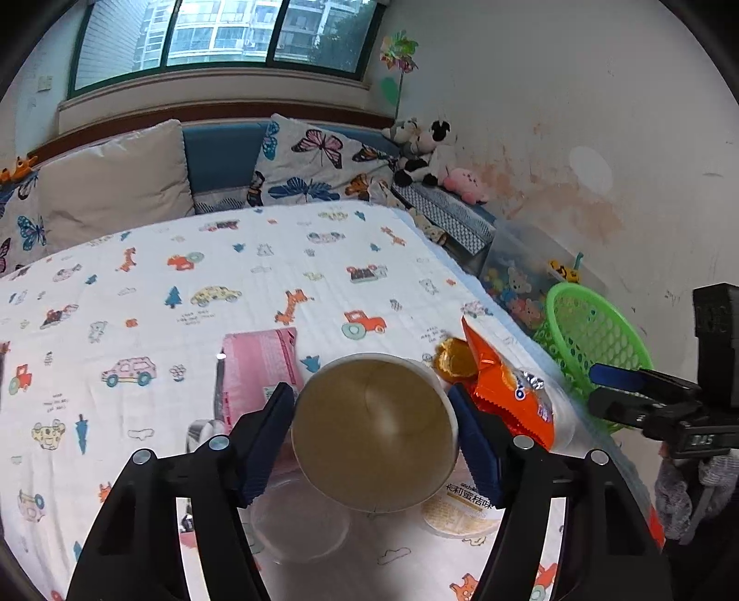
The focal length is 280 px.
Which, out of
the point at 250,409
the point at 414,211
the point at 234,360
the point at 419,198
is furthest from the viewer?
the point at 419,198

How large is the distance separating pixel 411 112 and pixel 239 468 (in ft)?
5.608

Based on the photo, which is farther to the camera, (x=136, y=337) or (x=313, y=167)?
(x=313, y=167)

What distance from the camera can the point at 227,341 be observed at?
0.607 feet

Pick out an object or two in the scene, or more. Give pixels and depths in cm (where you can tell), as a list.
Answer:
- clear lid [300, 522]
- pink packet [259, 364]: 17.3 cm
- gold foil wrapper [453, 361]: 23.8 cm
- white paper cup [374, 430]: 11.5 cm
- labelled tub [462, 508]

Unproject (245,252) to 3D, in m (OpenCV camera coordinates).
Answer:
(-0.146, -0.074, 0.310)

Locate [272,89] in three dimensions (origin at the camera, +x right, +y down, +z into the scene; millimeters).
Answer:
(-572, -1334, 1224)

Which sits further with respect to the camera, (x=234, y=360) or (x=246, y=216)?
(x=246, y=216)

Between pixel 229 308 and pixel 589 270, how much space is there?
1.098 m

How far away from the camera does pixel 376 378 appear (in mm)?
109

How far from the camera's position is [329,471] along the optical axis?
0.349 ft

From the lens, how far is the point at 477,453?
0.264 feet

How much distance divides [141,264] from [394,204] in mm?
981

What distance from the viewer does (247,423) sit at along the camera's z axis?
0.285ft

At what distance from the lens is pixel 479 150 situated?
106.6 centimetres

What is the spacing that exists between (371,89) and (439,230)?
131.3cm

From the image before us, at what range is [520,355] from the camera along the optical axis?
0.962ft

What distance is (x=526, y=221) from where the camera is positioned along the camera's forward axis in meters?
0.994
